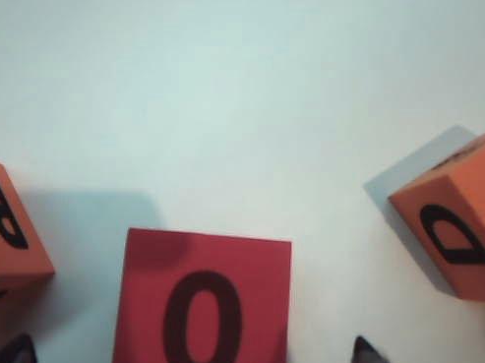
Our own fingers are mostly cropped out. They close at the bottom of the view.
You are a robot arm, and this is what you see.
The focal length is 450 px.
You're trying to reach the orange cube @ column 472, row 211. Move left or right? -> Right
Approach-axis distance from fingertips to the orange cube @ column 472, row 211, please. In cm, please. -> About 5.4 centimetres
